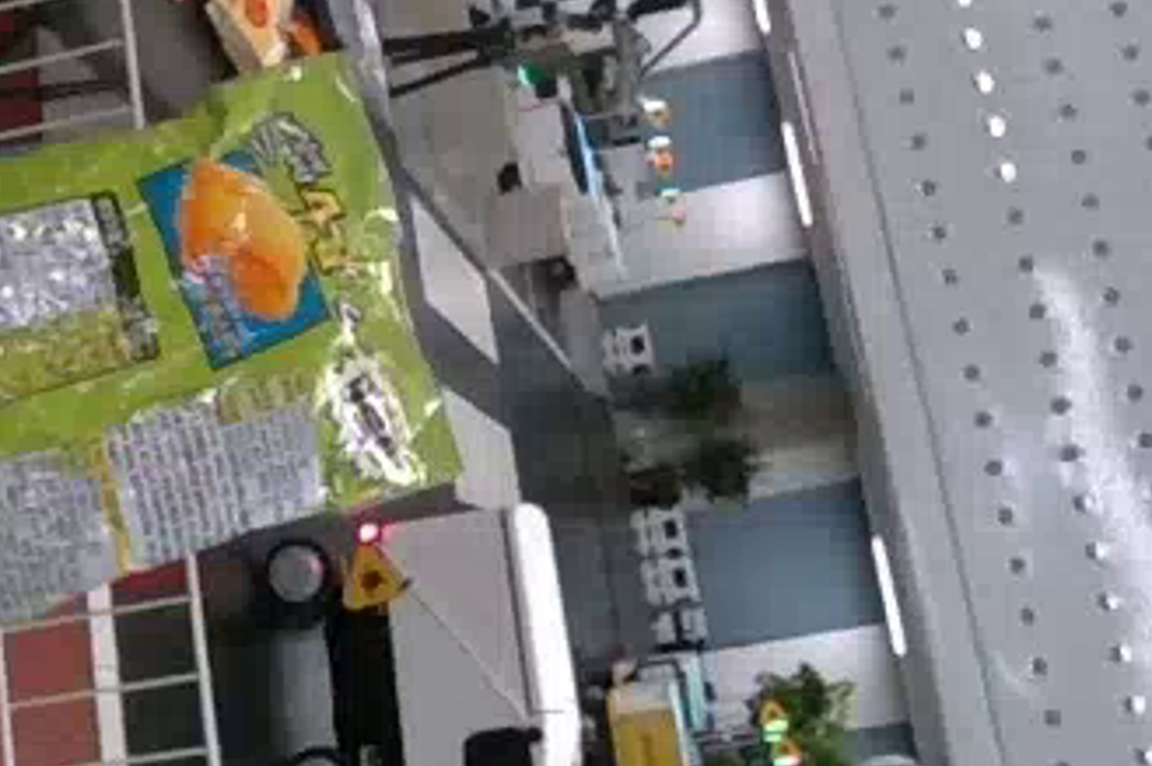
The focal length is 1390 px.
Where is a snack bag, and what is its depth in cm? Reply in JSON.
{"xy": [64, 365], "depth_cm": 42.8}
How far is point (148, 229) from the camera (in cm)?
44.0
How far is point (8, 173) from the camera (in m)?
0.427
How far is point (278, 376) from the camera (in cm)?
46.0
